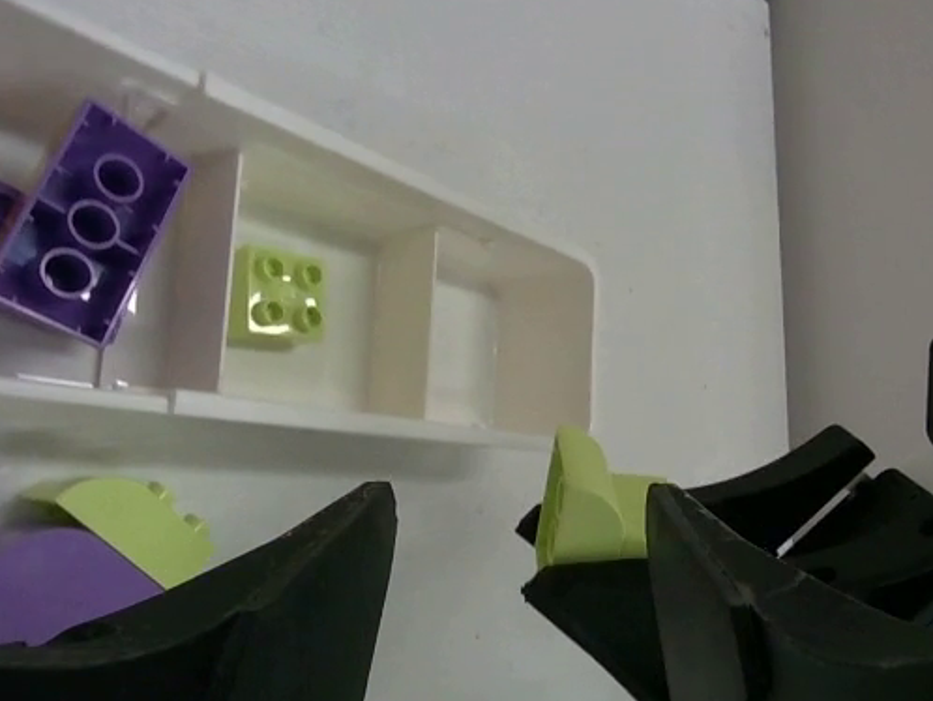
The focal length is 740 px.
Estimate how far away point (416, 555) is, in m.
0.344
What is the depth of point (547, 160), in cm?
43.4
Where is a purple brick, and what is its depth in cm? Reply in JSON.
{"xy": [70, 261], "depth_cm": 19.9}
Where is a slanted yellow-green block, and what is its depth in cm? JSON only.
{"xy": [132, 514], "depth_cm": 21.7}
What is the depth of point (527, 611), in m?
0.406
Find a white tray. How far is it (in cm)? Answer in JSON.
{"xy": [461, 321], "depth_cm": 36.6}
